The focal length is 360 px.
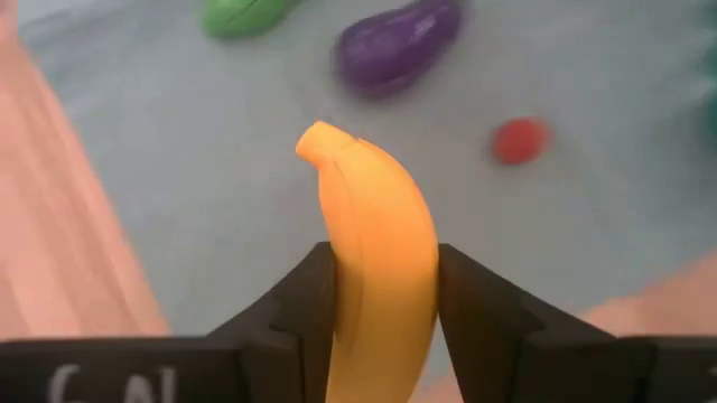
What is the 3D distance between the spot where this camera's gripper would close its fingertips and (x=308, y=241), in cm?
7.9

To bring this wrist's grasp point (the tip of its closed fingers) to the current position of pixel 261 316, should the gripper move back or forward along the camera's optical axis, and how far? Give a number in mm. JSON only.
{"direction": "back", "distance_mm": 47}

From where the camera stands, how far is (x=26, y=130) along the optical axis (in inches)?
7.09

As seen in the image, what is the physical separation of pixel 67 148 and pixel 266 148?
10.0 centimetres

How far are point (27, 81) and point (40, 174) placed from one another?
0.05m

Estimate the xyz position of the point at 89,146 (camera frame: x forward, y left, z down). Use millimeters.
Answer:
(180, 134, -27)

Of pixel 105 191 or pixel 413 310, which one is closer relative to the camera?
pixel 413 310

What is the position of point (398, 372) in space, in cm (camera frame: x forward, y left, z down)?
(9.8, -1.1, 4.7)

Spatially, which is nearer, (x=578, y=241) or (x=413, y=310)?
(x=413, y=310)

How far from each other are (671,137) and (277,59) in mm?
212

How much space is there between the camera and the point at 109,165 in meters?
0.18

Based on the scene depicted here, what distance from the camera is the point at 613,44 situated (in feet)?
0.63

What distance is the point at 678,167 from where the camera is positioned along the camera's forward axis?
0.19 metres

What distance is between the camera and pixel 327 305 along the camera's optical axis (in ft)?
0.25

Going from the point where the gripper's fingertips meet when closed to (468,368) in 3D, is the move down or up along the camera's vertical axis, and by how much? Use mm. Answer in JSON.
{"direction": "down", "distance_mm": 21}

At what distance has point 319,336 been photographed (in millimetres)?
68

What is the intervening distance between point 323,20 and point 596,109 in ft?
0.49

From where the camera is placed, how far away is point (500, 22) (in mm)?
190

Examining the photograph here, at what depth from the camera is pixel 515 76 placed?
0.19 meters

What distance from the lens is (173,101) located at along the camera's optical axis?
0.18m

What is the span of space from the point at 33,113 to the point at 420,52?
0.637 ft

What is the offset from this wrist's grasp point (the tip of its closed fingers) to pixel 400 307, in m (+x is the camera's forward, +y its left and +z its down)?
(-0.013, -0.001, 0.010)

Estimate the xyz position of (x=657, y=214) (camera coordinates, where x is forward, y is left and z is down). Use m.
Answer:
(0.188, -0.157, 0.008)

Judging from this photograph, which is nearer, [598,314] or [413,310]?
[413,310]
